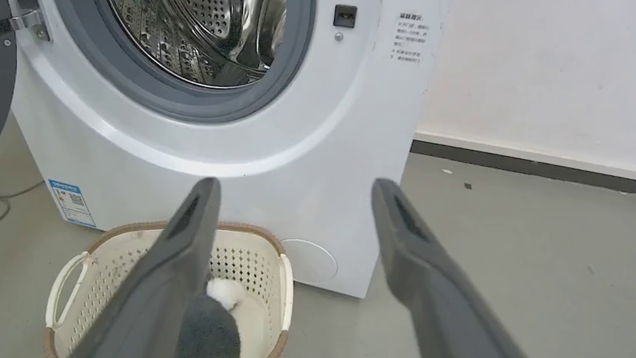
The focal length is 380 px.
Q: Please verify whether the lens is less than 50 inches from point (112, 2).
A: Yes.
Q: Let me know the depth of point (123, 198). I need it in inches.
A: I'd estimate 24 inches.
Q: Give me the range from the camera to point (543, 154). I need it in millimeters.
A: Close to 954 millimeters.
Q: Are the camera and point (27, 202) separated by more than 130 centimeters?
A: No.
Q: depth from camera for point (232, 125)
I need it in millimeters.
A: Its depth is about 497 millimeters.
